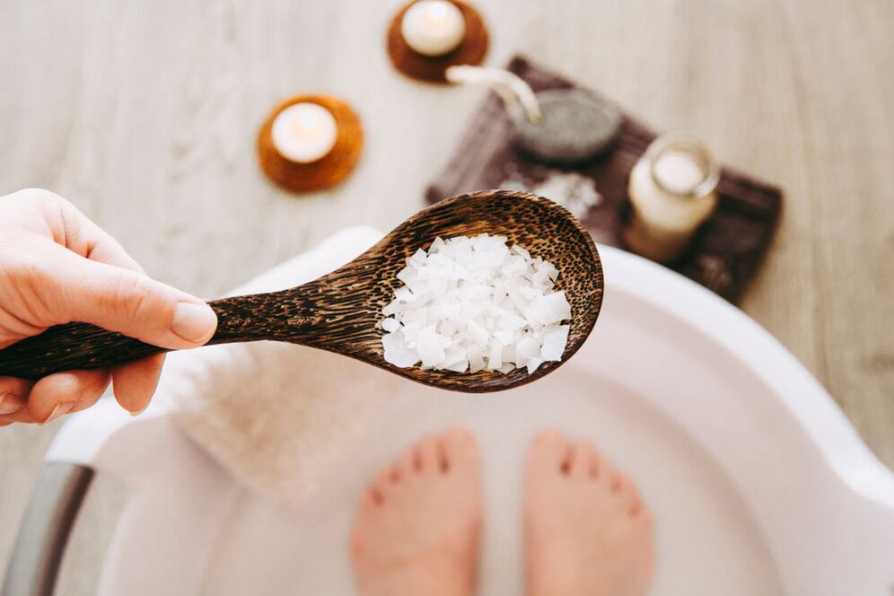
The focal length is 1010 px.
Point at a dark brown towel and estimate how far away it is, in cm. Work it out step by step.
Position in the image: (609, 175)
Edges: (467, 135), (766, 245)
Size in pixels = √((766 − 467)² + (245 − 135)²) = 319 px
Real size ≈ 27.0 cm
Distance from the camera = focal length × real size / size in pixels = 1010 × 27.0 / 319 = 85.5 cm
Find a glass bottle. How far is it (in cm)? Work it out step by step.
Position in the image: (670, 197)
Edges: (651, 258), (689, 136)
Size in pixels = √((689 − 651)² + (258 − 136)²) = 128 px
Real size ≈ 10.0 cm
Distance from the camera = focal length × real size / size in pixels = 1010 × 10.0 / 128 = 78.9 cm
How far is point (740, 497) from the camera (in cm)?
82.4
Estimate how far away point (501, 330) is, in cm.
61.6
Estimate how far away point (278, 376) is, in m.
0.76
